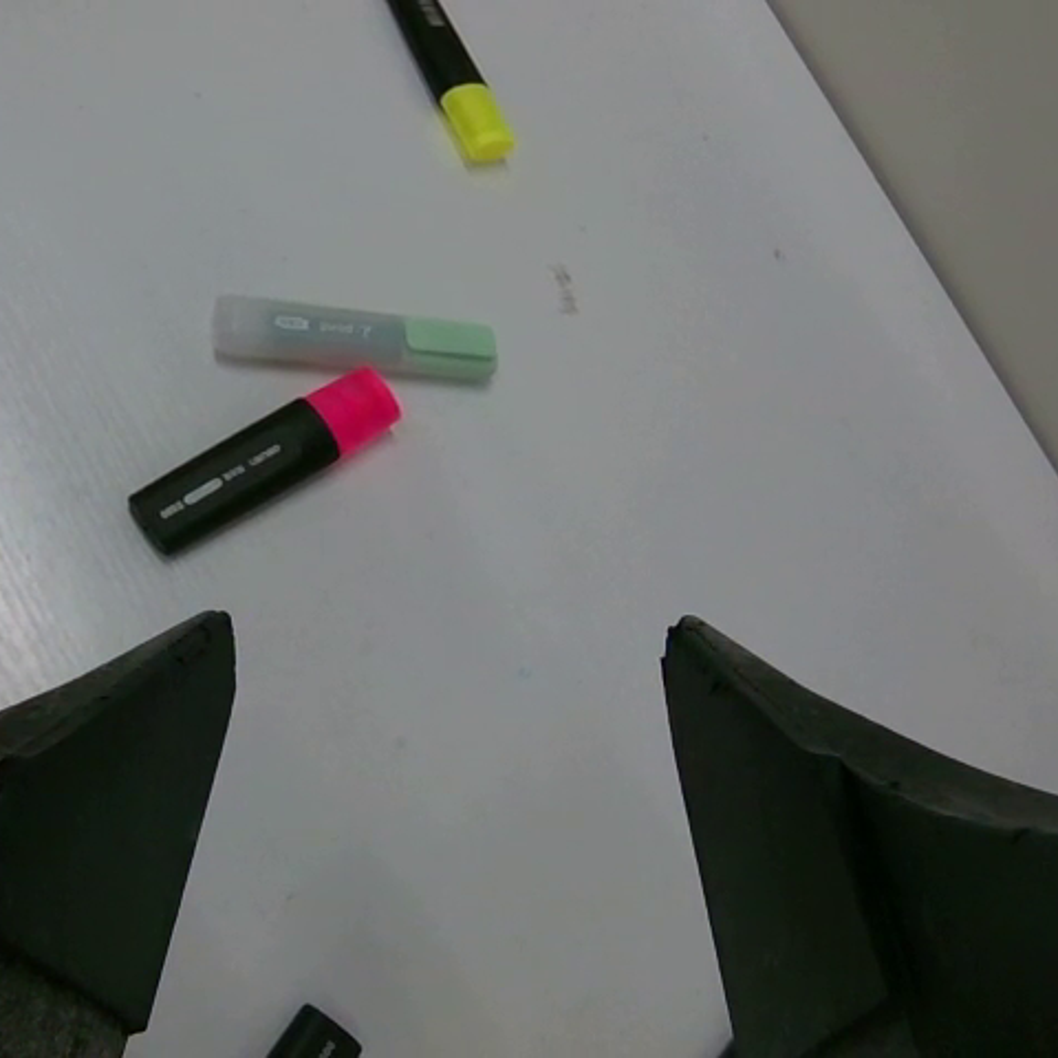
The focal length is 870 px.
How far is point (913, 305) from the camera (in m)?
0.558
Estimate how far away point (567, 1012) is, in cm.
30.8
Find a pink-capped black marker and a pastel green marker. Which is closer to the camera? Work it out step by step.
Pink-capped black marker: at (267, 459), depth ≈ 30.5 cm
Pastel green marker: at (355, 336), depth ≈ 33.8 cm
Comparison: 30.5 < 33.8
Closer to the camera: pink-capped black marker
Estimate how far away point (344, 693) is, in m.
0.306
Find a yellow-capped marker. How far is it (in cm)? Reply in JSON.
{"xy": [455, 80], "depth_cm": 40.6}
